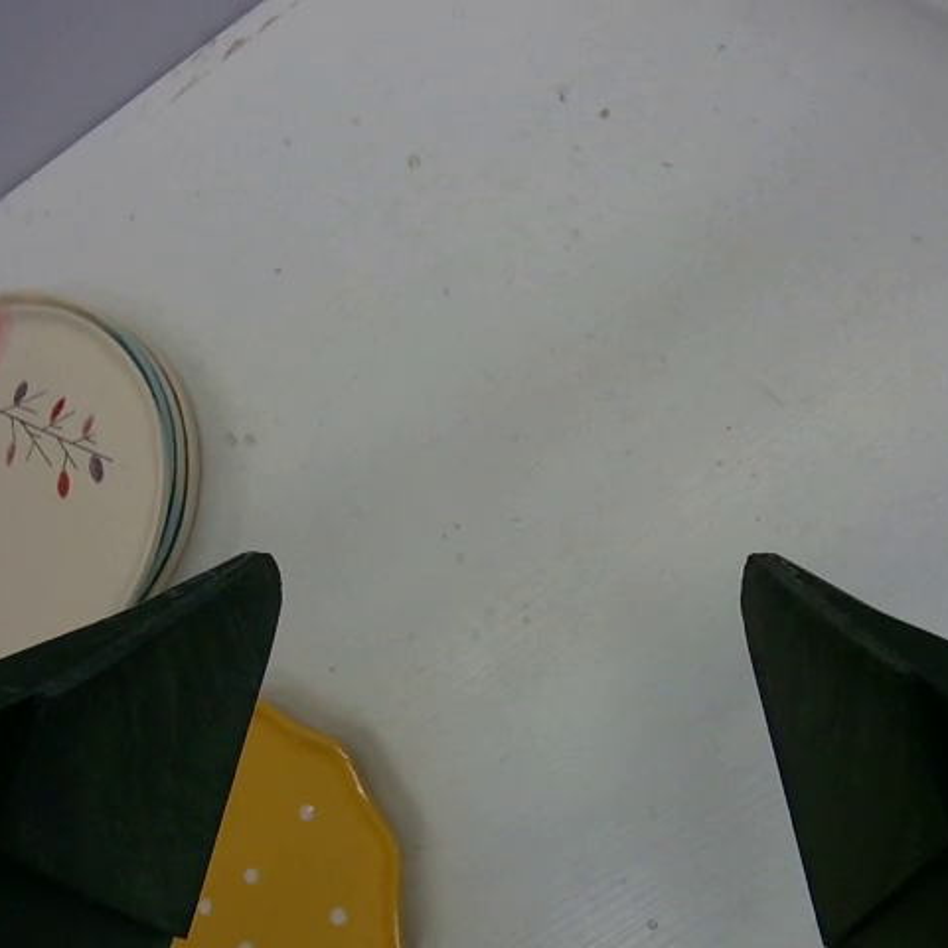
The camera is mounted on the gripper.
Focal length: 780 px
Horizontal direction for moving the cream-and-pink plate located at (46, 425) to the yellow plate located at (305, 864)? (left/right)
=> right
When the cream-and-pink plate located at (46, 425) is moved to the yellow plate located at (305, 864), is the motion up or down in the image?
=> down
